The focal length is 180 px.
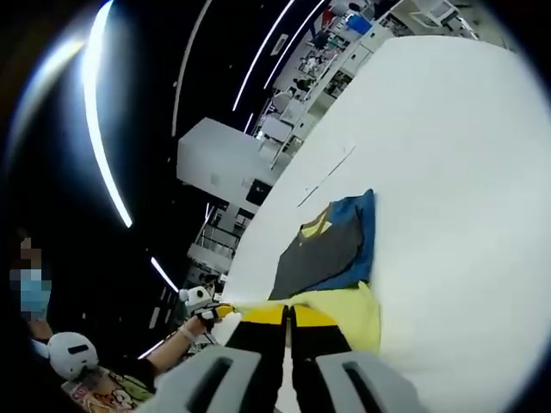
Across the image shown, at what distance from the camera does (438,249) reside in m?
0.134

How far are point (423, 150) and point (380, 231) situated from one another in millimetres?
141

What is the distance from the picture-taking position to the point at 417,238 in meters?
0.167

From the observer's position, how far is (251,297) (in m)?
0.668

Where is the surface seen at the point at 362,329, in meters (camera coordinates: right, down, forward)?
(0.088, 0.126, 0.168)

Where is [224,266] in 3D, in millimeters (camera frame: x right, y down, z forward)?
(-2098, 1563, 5761)

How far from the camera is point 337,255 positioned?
288 mm

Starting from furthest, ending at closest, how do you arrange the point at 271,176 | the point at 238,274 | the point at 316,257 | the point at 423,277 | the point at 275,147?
1. the point at 271,176
2. the point at 275,147
3. the point at 238,274
4. the point at 316,257
5. the point at 423,277

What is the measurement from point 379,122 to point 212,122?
12.061 ft

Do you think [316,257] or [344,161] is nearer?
[316,257]

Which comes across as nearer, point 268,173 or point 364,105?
point 364,105

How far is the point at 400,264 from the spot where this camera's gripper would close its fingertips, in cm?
13.0

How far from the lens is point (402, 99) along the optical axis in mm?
267

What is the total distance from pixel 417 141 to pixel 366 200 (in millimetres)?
135

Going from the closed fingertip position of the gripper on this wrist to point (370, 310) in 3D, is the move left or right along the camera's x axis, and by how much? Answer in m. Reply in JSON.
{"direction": "right", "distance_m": 0.088}

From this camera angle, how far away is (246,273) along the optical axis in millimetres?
961

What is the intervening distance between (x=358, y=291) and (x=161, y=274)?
231.18 inches

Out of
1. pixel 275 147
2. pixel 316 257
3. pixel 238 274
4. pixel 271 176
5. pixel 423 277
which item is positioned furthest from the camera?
pixel 271 176

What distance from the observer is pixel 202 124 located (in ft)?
9.686

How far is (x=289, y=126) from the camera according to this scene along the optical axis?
223.6cm

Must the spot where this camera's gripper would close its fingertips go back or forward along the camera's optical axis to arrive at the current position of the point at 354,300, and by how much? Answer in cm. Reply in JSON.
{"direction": "forward", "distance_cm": 7.8}

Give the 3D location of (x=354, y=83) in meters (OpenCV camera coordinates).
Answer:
(0.320, -0.643, 0.631)

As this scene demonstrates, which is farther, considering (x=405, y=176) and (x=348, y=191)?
(x=348, y=191)

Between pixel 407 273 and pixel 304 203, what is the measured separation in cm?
44.3

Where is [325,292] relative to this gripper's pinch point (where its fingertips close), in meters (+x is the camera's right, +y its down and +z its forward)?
(0.048, 0.056, 0.131)

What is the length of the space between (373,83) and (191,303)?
905mm

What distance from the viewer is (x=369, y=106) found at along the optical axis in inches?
16.08
